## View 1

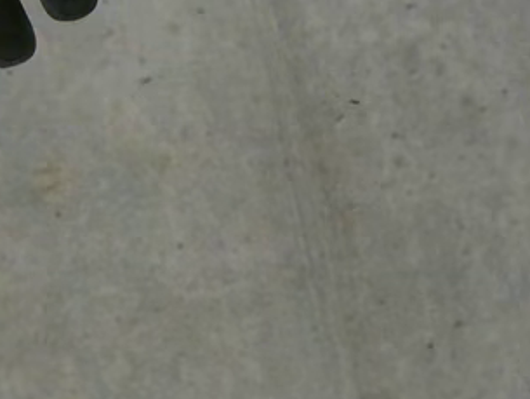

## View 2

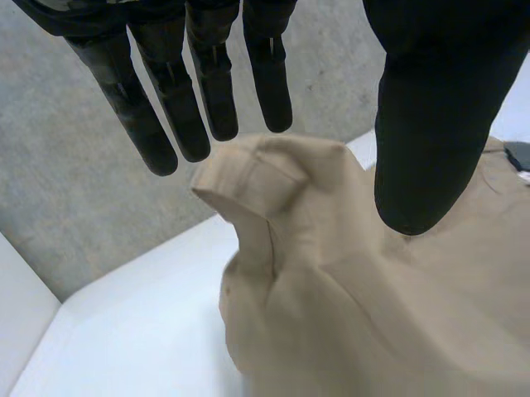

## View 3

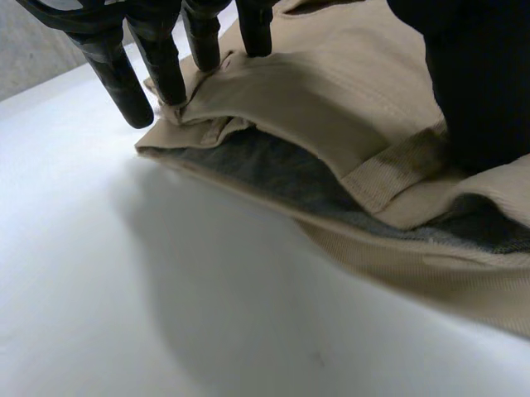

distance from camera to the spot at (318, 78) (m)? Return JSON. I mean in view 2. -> {"value_m": 0.699}
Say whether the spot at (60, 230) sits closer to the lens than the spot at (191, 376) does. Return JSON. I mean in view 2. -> {"value": false}
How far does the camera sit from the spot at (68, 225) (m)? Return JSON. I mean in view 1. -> {"value_m": 0.672}
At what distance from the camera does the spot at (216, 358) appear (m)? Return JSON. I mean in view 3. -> {"value_m": 0.168}
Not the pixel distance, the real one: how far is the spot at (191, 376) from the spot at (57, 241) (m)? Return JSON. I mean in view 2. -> {"value_m": 0.481}
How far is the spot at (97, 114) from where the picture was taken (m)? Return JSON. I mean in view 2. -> {"value_m": 0.599}
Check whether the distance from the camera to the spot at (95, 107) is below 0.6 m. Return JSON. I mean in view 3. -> {"value": true}
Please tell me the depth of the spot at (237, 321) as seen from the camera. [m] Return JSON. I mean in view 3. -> {"value_m": 0.180}
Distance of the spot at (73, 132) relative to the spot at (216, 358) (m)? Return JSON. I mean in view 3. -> {"value_m": 0.311}
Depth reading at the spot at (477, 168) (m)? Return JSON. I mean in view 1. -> {"value_m": 0.748}
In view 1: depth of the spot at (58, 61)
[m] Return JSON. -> {"value_m": 0.681}
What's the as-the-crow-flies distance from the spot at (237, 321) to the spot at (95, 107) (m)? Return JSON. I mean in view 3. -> {"value_m": 0.339}
